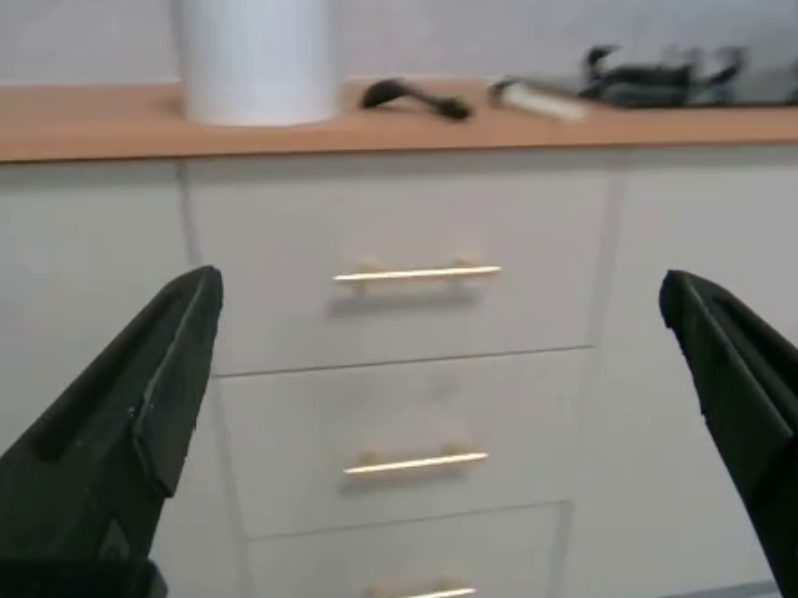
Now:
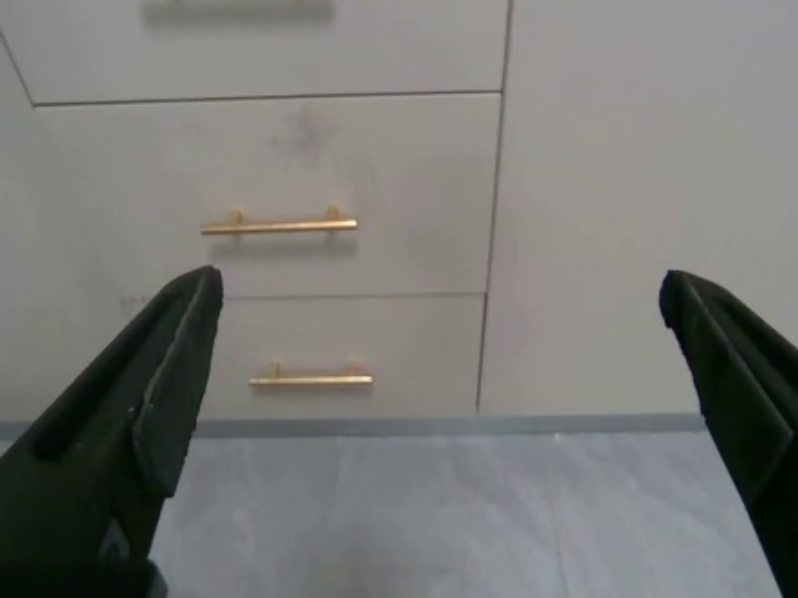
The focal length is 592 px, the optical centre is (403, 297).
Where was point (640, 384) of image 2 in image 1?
[680, 564]
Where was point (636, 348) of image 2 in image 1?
[678, 532]
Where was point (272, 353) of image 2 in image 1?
[375, 577]
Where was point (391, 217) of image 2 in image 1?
[501, 446]
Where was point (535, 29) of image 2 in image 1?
[618, 308]
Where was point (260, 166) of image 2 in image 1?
[404, 415]
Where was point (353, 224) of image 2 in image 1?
[479, 456]
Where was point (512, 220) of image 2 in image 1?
[592, 440]
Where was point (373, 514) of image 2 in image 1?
out of view
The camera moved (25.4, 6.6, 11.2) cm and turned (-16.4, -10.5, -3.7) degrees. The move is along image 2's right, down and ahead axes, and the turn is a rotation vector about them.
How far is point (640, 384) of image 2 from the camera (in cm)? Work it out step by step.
Match in image 1: (680, 564)
Lens distortion: small
Corrected for the turn = (680, 564) rotated by (16.4, 10.5, 3.7) degrees = (780, 416)
Shift in x = 780 − 640 = 140 px
Pixels from centre = 780 − 403 = 377 px
Depth = (focal length × move right − pixels from centre × move ahead) / shift = (592 × 25.4 − 377 × 11.2) / 140 = (15036.8 − 4222.4) / 140 = 10814.4 / 140 = 77.2 cm
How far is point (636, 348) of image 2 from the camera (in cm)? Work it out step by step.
Match in image 1: (678, 532)
Lens distortion: small
Corrected for the turn = (678, 532) rotated by (16.4, 10.5, 3.7) degrees = (784, 386)
Shift in x = 784 − 636 = 148 px
Pixels from centre = 784 − 403 = 381 px
Depth = (focal length × move right − pixels from centre × move ahead) / shift = (592 × 25.4 − 381 × 11.2) / 148 = (15036.8 − 4267.2) / 148 = 10769.6 / 148 = 72.8 cm
